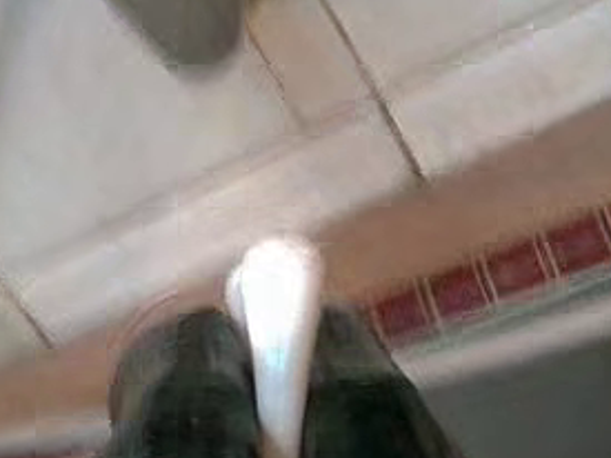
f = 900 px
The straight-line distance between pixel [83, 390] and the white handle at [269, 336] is 29 cm.
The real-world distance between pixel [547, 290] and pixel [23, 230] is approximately 21 cm.
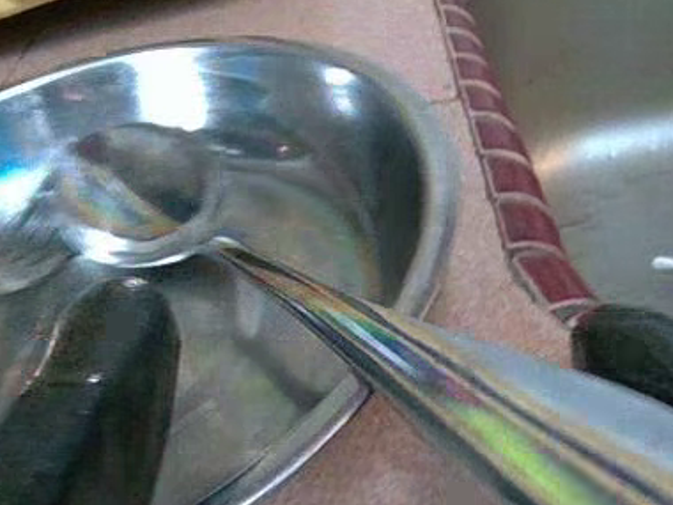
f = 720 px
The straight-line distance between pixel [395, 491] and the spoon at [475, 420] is 5 cm.
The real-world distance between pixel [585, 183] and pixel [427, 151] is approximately 27 cm.
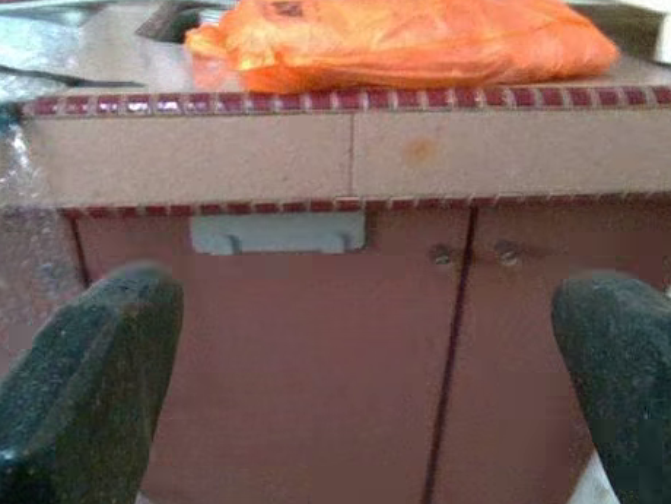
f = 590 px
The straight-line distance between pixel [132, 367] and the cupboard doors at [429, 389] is 56 cm.
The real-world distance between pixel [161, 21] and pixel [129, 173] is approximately 34 cm.
